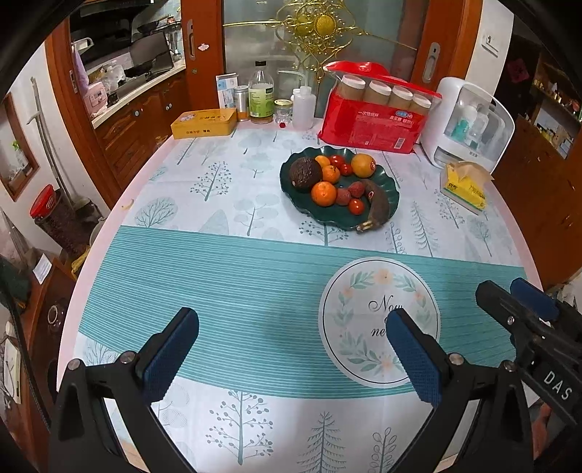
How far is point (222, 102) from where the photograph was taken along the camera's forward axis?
0.581m

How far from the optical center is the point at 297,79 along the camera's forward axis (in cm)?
50.8

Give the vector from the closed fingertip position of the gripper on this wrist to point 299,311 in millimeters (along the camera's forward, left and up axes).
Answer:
(167, -14, -53)

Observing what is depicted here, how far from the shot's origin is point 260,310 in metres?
0.294

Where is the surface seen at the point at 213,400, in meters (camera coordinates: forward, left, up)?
(0.220, 0.096, -0.192)

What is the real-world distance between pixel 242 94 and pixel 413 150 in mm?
548

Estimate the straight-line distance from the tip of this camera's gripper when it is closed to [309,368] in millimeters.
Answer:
174

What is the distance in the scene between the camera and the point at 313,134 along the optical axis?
574mm

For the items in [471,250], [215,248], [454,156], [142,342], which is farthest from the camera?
[454,156]

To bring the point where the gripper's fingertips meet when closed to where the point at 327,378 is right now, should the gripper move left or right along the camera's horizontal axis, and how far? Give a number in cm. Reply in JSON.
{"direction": "right", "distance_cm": 4.8}

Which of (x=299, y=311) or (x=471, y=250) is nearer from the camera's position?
(x=299, y=311)

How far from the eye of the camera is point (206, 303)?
29.3cm

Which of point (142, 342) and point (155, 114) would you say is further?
point (155, 114)

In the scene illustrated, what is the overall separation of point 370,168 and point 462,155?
340 mm

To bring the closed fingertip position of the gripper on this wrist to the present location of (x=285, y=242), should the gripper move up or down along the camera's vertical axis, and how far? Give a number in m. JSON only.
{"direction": "up", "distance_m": 0.042}

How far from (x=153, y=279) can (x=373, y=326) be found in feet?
1.118

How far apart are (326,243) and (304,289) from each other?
0.090m

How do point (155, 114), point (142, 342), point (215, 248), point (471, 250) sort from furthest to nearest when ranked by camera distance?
1. point (155, 114)
2. point (471, 250)
3. point (215, 248)
4. point (142, 342)

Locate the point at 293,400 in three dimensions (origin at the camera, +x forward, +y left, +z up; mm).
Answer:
(229, -5, -190)

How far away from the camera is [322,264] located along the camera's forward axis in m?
0.341

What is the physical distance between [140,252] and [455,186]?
70.4 centimetres

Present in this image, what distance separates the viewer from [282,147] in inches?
20.53

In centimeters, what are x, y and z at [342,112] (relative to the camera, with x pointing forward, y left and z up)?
(44.6, -12.3, 31.4)

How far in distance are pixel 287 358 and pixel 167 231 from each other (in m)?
0.292

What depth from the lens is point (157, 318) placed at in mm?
273

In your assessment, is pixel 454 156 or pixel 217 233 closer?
pixel 217 233

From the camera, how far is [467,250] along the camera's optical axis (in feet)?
1.227
